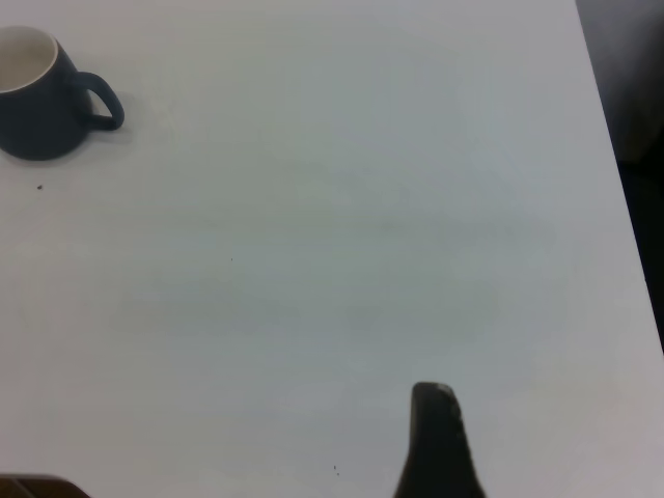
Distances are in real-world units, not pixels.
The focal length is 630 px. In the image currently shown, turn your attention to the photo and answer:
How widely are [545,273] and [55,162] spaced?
431mm

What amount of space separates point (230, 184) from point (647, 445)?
0.383 metres

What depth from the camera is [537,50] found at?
0.627 meters

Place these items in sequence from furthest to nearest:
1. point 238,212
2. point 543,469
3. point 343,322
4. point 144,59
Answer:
point 144,59 > point 238,212 > point 343,322 > point 543,469

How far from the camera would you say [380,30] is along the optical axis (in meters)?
0.639

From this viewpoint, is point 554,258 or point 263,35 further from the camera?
point 263,35

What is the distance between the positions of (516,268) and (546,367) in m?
0.084

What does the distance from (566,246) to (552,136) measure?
4.49 inches

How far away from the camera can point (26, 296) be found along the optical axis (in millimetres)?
504

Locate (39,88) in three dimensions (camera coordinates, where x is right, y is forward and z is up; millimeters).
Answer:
(-227, 505, 131)

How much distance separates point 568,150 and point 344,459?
0.337 m

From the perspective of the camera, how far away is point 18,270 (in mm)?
514

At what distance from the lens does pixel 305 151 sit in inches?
22.45

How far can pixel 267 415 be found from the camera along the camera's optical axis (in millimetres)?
460

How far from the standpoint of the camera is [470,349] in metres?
0.484

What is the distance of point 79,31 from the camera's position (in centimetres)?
63.7

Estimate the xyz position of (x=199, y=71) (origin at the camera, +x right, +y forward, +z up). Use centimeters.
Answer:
(-12.3, 61.4, 17.8)

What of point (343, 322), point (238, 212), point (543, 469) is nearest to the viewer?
point (543, 469)

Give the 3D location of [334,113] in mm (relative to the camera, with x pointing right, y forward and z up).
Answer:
(8, 591, 132)

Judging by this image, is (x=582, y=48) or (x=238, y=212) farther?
(x=582, y=48)

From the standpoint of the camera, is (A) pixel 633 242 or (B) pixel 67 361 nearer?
(B) pixel 67 361

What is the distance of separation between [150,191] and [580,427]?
39.1 centimetres

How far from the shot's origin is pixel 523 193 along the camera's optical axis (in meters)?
0.550
